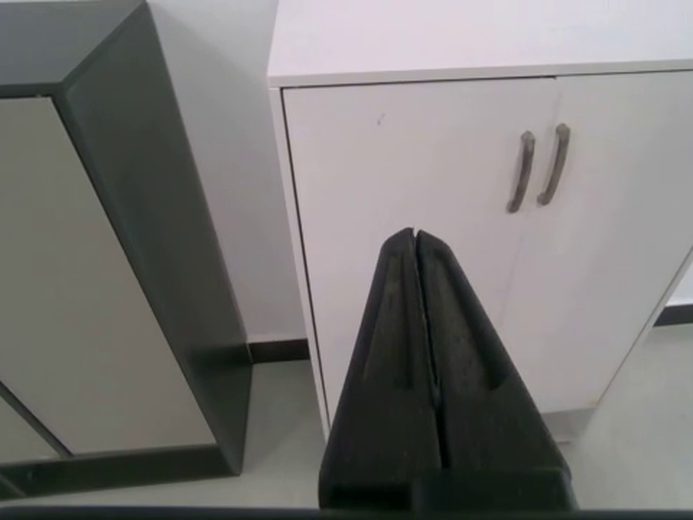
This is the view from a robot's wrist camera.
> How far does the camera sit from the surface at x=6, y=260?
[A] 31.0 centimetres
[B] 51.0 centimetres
[B]
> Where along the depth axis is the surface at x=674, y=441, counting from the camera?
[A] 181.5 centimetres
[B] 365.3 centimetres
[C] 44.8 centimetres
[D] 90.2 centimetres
[D]
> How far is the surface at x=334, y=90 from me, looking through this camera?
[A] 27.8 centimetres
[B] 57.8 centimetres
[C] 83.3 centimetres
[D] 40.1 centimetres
[D]
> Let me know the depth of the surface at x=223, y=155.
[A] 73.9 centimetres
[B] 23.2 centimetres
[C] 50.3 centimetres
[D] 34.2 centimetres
[A]
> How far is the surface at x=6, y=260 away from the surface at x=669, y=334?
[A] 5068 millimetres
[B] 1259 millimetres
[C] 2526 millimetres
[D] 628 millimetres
[B]
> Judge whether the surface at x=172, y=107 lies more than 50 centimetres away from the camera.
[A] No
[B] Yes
[B]
